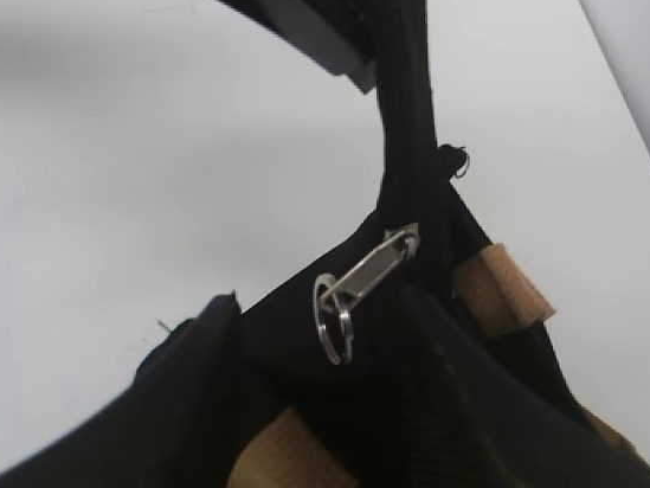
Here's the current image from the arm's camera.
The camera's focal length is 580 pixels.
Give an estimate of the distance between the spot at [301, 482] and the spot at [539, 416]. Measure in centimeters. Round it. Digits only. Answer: 8
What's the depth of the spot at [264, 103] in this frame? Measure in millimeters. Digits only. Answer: 393
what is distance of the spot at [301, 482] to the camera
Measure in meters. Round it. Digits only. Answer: 0.14
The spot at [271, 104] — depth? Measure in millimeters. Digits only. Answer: 394
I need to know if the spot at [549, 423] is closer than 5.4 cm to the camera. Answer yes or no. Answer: No.
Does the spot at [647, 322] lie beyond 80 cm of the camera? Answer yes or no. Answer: No.
